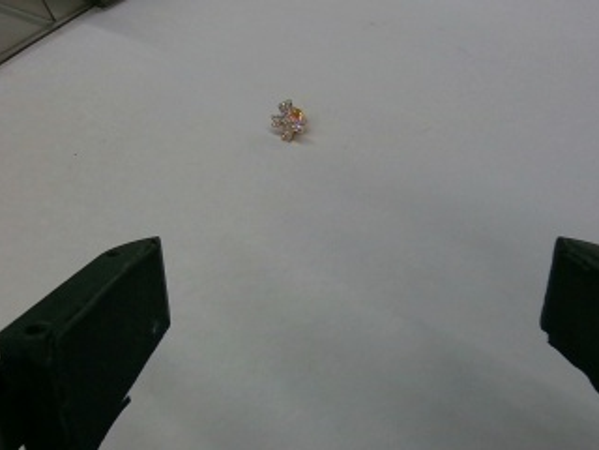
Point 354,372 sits 4.7 inches from the camera.
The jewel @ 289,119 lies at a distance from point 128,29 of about 5.6 inches.
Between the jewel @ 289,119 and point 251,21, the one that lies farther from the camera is point 251,21.
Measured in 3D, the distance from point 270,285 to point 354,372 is 1.6 inches.
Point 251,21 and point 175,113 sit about 3.6 inches from each other.
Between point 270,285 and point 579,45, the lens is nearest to point 270,285.
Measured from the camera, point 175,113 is 7.9 inches away.
